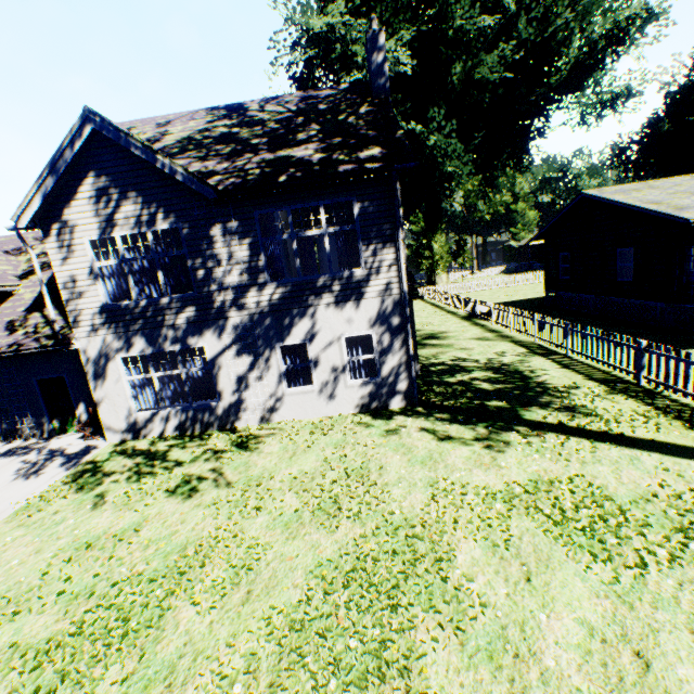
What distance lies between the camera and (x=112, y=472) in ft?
30.8

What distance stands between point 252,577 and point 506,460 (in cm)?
543

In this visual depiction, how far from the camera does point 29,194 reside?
30.1 ft

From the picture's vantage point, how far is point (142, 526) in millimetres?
6973

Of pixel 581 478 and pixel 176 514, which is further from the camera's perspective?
pixel 176 514

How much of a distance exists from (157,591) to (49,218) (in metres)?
10.3

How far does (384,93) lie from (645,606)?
48.1 ft

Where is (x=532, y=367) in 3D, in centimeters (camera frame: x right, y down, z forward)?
(688, 74, 1283)

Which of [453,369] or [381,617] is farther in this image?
[453,369]

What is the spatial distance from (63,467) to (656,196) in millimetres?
25480

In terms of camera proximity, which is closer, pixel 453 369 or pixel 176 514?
pixel 176 514

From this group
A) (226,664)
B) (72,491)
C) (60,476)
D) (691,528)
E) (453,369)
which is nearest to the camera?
(226,664)

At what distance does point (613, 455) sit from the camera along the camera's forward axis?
23.2 ft

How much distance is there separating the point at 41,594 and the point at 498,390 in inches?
454

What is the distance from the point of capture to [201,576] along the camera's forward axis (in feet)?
18.2

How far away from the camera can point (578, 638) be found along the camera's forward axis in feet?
13.0

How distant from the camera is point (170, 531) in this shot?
670cm

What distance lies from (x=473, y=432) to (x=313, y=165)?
27.4 ft

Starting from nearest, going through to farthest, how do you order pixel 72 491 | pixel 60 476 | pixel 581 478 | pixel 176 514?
1. pixel 581 478
2. pixel 176 514
3. pixel 72 491
4. pixel 60 476

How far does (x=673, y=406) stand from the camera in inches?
341

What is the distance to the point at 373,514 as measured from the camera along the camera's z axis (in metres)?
6.38

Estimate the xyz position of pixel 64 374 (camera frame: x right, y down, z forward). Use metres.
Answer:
(-9.95, 0.97, 12.22)

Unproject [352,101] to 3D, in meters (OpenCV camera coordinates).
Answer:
(0.21, -8.74, 12.34)
